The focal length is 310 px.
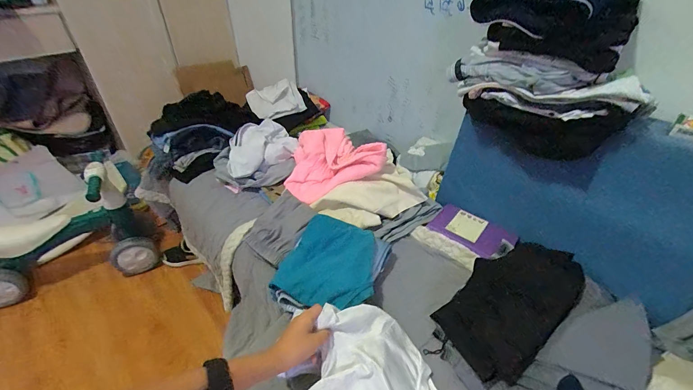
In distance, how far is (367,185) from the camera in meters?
0.864

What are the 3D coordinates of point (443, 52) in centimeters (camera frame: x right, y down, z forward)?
(30.0, -44.2, 97.2)

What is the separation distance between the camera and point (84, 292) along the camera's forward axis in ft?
4.064

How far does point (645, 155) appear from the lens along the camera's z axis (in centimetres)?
60.1

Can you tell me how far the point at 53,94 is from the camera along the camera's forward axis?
6.078 feet

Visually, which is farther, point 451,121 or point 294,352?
point 451,121

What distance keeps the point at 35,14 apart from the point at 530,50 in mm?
2271

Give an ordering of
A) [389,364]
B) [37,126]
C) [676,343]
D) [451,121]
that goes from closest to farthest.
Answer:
1. [389,364]
2. [676,343]
3. [451,121]
4. [37,126]

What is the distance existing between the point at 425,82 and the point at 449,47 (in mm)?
136

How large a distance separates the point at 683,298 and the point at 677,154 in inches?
11.02

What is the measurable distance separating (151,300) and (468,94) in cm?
138.7

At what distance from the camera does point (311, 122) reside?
4.390ft

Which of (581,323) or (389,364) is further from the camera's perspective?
(581,323)

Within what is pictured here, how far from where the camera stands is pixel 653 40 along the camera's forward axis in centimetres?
63.0

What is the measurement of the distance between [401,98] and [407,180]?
0.414 meters

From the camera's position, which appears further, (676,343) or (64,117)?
(64,117)

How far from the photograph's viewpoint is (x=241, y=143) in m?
1.027

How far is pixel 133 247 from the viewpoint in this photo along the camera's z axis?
1.222 metres

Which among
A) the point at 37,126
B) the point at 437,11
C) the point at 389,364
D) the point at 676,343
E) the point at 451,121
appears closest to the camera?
the point at 389,364

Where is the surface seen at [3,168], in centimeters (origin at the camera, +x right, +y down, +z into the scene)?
(-159.6, -12.3, 146.1)

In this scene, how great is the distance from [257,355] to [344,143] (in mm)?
683

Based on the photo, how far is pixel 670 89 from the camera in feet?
2.100

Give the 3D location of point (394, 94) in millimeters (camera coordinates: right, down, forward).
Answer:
(177, -370, 1156)
